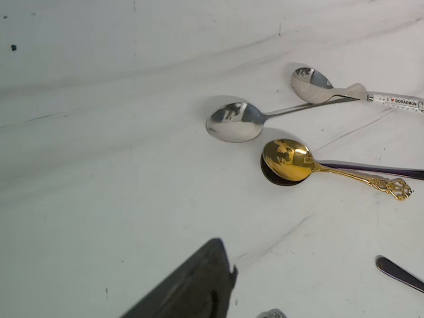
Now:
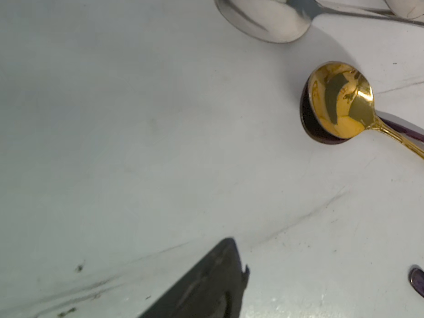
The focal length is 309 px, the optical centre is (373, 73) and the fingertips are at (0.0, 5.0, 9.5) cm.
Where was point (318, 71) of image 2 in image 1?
[265, 148]
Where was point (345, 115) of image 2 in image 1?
[291, 166]
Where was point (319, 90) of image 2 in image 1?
[270, 158]
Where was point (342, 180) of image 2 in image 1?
[306, 207]
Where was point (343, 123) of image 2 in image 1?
[293, 171]
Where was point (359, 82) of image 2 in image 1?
[293, 145]
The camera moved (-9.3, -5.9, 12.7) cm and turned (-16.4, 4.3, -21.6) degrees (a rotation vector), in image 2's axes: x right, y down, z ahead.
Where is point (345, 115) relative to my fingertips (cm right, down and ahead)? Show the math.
Match in image 1: (291, 166)
Lens distortion: small
With the camera's turn undone = (291, 166) rotated by (16.4, -4.3, 21.6) degrees = (257, 38)
Shift in x = 257 − 345 = -88 px
Pixels from centre = 257 − 373 = -116 px
Depth = (focal length × move right − pixels from centre × move ahead) ÷ shift = (309 × (-9.3) − (-116) × 12.7) ÷ (-88) = (-2873.7 − (-1473.2)) ÷ (-88) = -1400.5 ÷ (-88) = 15.9 cm
Right of the camera ≈ -1.5 cm
Down from the camera ≈ 2.0 cm
From the fingertips = (right, down, depth) − fingertips = (-1.5, 2.0, 15.9) − (0.0, 5.0, 9.5) = (-1.5, -3.0, 6.4) cm
Would the fingertips close on that exact spot? no
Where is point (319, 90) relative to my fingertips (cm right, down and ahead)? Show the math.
Match in image 1: (270, 158)
Lens distortion: small
With the camera's turn undone = (270, 158) rotated by (16.4, -4.3, 21.6) degrees = (238, 22)
Shift in x = 238 − 319 = -81 px
Pixels from centre = 238 − 373 = -135 px
Depth = (focal length × move right − pixels from centre × move ahead) ÷ shift = (309 × (-9.3) − (-135) × 12.7) ÷ (-81) = (-2873.7 − (-1714.5)) ÷ (-81) = -1159.2 ÷ (-81) = 14.3 cm
Right of the camera = (x − centre x) × depth ÷ focal length = (319 − 373) × 14.3 ÷ 309 = -2.5 cm
Down from the camera = (y − centre y) × depth ÷ focal length = (90 − 73) × 14.3 ÷ 309 = 0.8 cm
From the fingertips = (right, down, depth) − fingertips = (-2.5, 0.8, 14.3) − (0.0, 5.0, 9.5) = (-2.5, -4.2, 4.8) cm
Would the fingertips close on that exact spot? no
